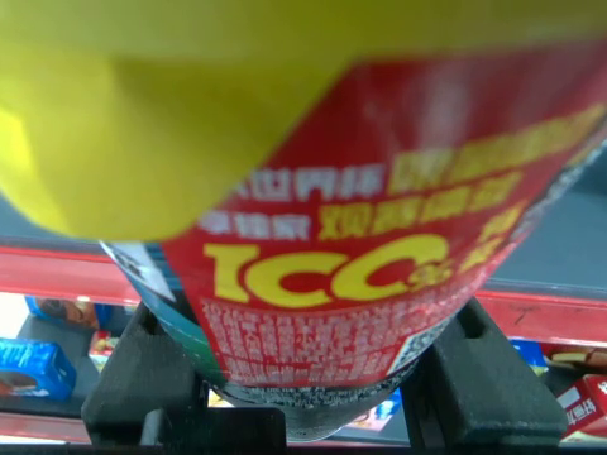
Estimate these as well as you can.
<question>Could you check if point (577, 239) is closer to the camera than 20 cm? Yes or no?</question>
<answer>No.</answer>
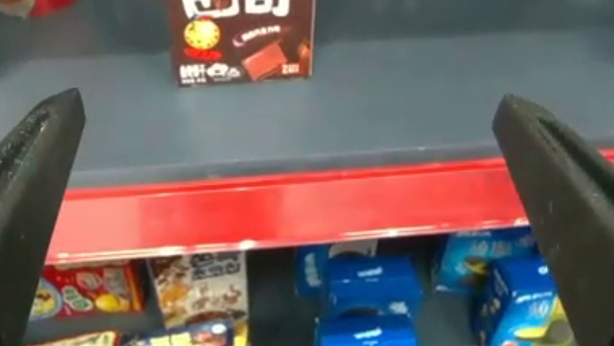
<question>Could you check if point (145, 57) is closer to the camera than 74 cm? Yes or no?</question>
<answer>Yes.</answer>
